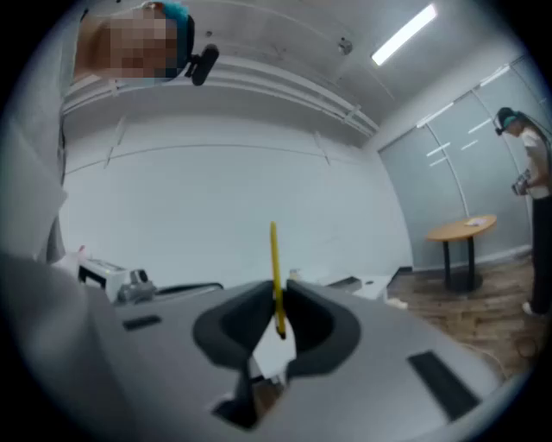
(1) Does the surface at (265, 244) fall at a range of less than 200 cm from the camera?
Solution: yes
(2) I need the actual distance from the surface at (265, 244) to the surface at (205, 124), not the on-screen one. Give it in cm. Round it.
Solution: roughly 137 cm
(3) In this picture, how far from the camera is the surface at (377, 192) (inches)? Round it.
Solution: roughly 81 in
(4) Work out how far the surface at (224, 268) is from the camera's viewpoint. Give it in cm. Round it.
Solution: roughly 84 cm
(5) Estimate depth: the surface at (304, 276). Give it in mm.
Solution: roughly 1064 mm
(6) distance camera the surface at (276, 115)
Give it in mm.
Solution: roughly 1556 mm
